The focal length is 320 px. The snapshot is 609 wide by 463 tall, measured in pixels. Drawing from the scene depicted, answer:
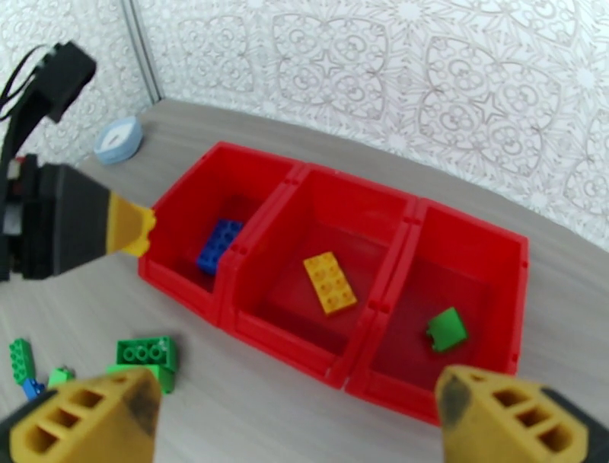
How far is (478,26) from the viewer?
0.263 m

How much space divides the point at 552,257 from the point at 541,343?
0.416 ft

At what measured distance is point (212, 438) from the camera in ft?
0.759

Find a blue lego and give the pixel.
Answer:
(217,245)

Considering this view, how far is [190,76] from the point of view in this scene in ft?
1.959

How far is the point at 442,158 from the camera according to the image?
0.433 meters

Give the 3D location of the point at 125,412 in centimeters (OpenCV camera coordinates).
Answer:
(-4.9, 5.0, 6.7)

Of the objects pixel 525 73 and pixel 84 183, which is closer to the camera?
pixel 84 183

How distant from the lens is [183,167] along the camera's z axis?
472mm

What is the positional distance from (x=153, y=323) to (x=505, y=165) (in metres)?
0.493

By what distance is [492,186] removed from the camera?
0.408 meters

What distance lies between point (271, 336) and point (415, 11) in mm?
394

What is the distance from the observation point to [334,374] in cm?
22.8

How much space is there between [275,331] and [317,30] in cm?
39.9

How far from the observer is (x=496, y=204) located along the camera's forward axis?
0.376 m

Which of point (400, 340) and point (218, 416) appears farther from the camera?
point (400, 340)

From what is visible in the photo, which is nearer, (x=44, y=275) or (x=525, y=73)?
(x=44, y=275)

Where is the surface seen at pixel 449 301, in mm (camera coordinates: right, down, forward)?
(150, 70, 296)

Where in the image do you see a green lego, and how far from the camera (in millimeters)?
[446, 328], 254 millimeters
